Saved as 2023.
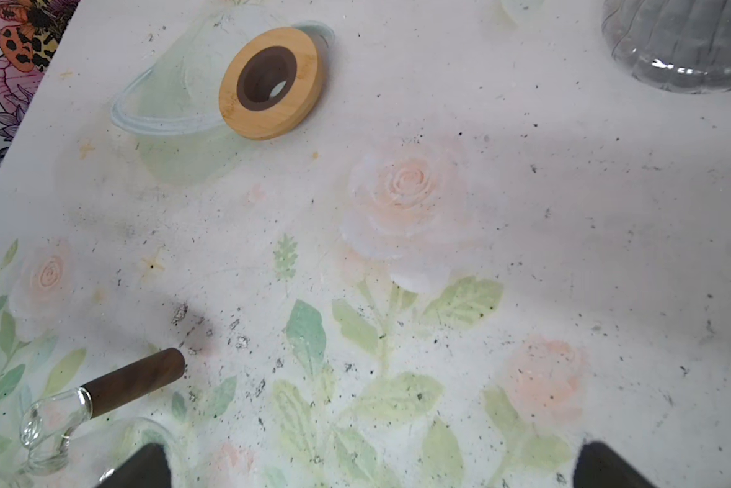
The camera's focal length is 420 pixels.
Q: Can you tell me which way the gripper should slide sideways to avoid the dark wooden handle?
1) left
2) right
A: 2) right
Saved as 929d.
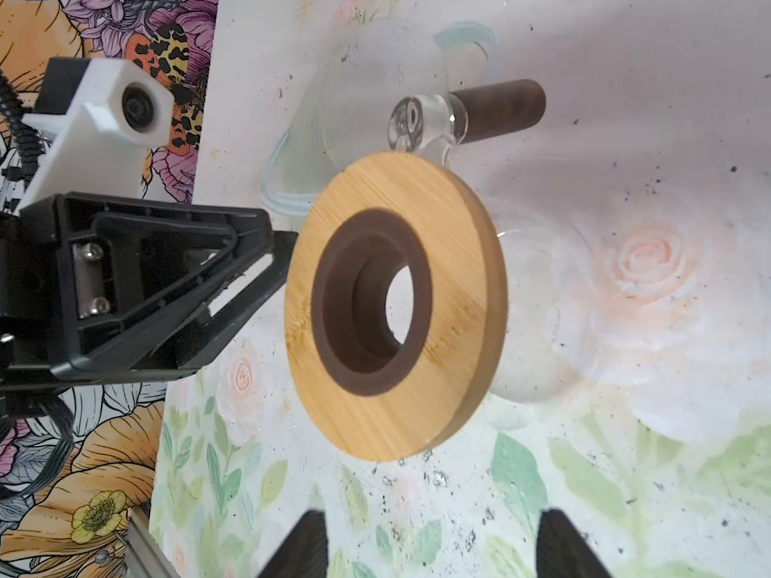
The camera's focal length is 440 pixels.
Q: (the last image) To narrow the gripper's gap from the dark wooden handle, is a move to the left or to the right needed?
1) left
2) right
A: 2) right
